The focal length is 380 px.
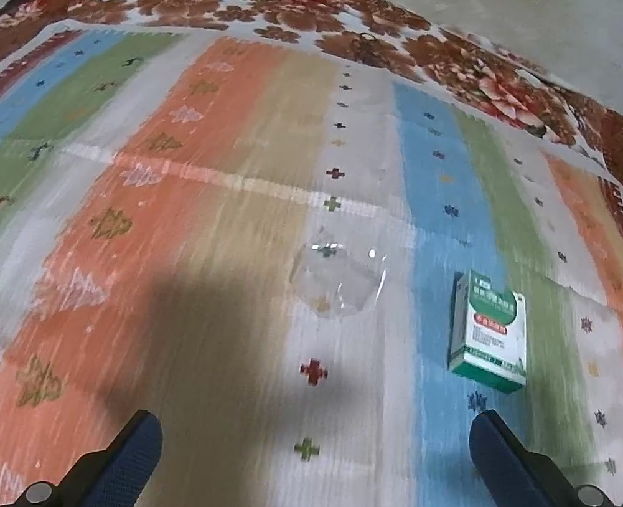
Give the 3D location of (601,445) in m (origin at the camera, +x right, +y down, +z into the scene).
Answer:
(0.309, 0.188, 0.278)

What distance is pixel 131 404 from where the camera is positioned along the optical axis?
0.707 feet

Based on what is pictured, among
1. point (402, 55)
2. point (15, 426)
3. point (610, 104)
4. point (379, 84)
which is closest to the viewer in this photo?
point (15, 426)

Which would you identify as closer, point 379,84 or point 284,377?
point 284,377

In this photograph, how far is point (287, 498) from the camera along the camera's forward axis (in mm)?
200

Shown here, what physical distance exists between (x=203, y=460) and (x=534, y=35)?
1179 millimetres

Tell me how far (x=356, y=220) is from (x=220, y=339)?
184 millimetres

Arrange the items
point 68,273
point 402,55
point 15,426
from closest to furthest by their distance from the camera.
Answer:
point 15,426 → point 68,273 → point 402,55

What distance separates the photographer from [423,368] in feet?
0.95

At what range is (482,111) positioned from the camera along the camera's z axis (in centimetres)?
71.1

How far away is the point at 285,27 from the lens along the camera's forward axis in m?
0.70

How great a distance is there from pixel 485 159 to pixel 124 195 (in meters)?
0.52

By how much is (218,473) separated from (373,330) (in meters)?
0.16

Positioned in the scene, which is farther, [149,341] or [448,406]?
[448,406]

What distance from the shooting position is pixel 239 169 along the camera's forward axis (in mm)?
387

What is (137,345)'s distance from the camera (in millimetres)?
244

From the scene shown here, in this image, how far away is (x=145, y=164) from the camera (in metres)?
0.36

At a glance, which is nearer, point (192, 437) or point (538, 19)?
point (192, 437)

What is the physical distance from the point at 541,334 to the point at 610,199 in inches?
22.63

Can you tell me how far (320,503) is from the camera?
0.662 ft

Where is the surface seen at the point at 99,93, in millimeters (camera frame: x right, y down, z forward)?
(-286, -230, 436)

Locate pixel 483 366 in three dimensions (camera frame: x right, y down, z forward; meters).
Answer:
(0.140, 0.087, 0.276)

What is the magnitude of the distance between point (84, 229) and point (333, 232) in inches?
9.03
